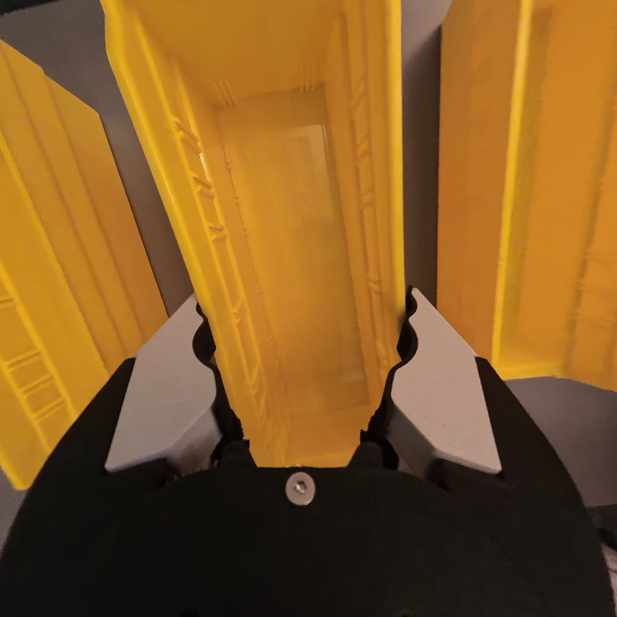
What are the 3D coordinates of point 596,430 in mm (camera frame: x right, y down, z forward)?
(324, 137, 291)

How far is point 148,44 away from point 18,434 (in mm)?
269

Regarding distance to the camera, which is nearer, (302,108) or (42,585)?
(42,585)

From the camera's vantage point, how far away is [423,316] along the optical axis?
4.12 inches

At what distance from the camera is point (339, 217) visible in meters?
0.203

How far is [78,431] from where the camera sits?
65mm

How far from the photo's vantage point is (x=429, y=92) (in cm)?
20.6

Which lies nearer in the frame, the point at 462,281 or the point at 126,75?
the point at 126,75

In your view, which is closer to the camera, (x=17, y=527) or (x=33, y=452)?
(x=17, y=527)

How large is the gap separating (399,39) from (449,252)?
0.150 m

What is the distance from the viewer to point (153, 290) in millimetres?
241

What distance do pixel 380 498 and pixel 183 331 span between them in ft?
0.271

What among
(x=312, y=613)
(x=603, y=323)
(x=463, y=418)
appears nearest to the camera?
(x=312, y=613)

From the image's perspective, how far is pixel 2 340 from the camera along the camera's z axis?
0.632 feet

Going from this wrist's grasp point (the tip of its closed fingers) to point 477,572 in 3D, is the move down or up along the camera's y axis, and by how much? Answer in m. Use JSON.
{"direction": "down", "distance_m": 0.055}

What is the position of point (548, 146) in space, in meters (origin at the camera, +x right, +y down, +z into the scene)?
(0.187, -0.126, 0.201)

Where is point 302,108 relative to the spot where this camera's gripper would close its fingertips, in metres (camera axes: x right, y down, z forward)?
(-0.004, -0.125, 0.027)

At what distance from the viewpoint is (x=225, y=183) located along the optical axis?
0.574ft

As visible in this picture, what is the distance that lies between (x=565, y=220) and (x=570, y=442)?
263 mm

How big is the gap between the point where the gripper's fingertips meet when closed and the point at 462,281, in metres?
0.118

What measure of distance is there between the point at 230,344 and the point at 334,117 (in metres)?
0.161

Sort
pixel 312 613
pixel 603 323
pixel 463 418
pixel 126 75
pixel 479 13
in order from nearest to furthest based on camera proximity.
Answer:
pixel 312 613 → pixel 463 418 → pixel 126 75 → pixel 479 13 → pixel 603 323

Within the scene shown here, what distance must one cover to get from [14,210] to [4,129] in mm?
118

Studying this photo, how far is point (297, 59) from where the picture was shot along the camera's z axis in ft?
0.493

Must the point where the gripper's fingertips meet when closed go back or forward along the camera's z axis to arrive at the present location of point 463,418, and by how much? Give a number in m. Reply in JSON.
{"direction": "back", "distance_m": 0.086}

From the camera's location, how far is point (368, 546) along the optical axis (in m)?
0.043

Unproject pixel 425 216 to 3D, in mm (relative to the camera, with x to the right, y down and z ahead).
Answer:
(105, -82, 232)
